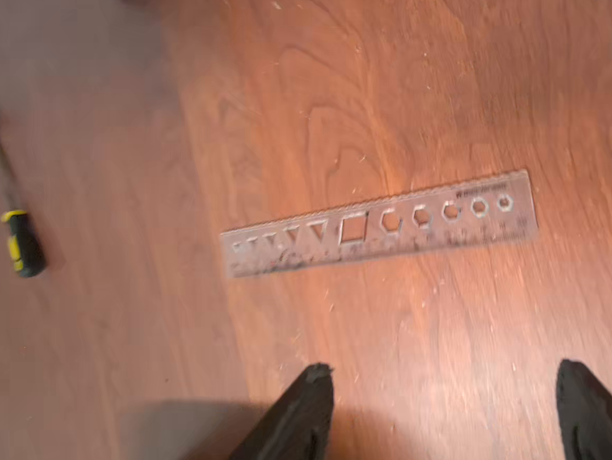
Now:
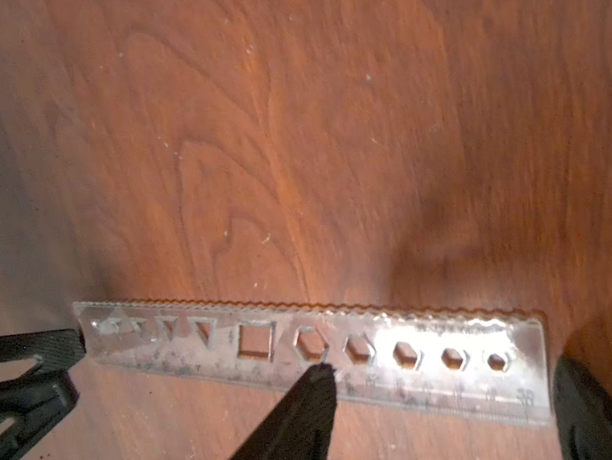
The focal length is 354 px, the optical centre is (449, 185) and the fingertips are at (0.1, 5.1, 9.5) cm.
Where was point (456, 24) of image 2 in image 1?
[470, 22]
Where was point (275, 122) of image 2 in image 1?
[371, 87]
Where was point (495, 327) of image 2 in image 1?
[502, 180]
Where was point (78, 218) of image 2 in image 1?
[232, 173]
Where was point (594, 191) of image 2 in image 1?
[544, 94]
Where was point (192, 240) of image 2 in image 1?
[312, 171]
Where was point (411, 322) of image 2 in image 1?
[453, 190]
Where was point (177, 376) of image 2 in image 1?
[293, 271]
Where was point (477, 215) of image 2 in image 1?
[486, 118]
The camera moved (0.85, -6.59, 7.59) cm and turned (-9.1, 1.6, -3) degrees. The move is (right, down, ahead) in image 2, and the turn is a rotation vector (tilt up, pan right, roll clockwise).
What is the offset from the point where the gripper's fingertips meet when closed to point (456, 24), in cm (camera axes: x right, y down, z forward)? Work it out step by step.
Match in image 1: (470, 22)
Lens distortion: small, but non-square pixels can throw off triangulation
Estimated depth: about 8.8 cm
Right of the camera: about 0.2 cm
Down from the camera: about -3.7 cm
Offset = (right, down, depth) - fingertips = (0.2, -3.7, 8.8) - (0.1, 5.1, 9.5) = (0.1, -8.8, -0.7) cm
Between the fingers? no
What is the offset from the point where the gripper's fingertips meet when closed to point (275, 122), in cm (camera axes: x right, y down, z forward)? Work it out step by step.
Match in image 1: (371, 87)
Lens distortion: small
With the camera's turn undone = (371, 87) rotated by (9.1, -1.6, 3) degrees = (363, 18)
Parallax in y = 18 - 122 = -104 px
Pixels from centre = 18 - 185 = -167 px
Depth = (focal length * move down - pixels from centre * move ahead) / parallax = (354 * (-6.59) - (-167) * 7.59) / (-104) = (-2332.86 - (-1267.53)) / (-104) = -1065.33 / (-104) = 10.2 cm
Right of the camera = (x - centre x) * depth / focal length = (275 - 449) * 10.2 / 354 = -5.0 cm
Down from the camera = (y - centre y) * depth / focal length = (122 - 185) * 10.2 / 354 = -1.8 cm
Offset = (right, down, depth) - fingertips = (-5.0, -1.8, 10.2) - (0.1, 5.1, 9.5) = (-5.1, -6.9, 0.7) cm
Between the fingers? no
